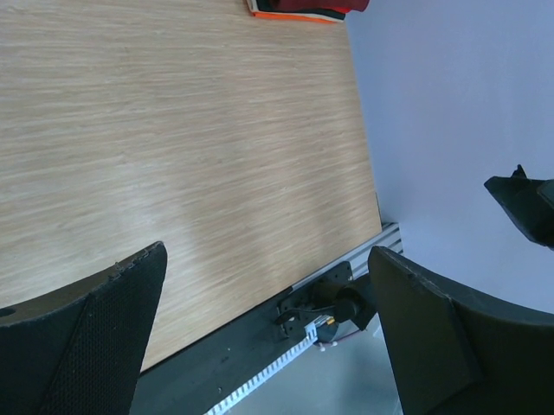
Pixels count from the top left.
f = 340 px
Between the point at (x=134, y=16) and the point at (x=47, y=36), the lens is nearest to the point at (x=47, y=36).
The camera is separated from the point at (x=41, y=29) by 38.1 centimeters.
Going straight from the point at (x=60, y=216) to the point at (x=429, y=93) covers 69.2 centimeters.
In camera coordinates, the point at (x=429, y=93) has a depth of 69.9 centimeters.
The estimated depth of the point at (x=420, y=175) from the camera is 76.9 centimeters.
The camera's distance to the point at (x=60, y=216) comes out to 39.0 centimeters.
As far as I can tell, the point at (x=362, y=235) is 75.6 centimeters from the camera.
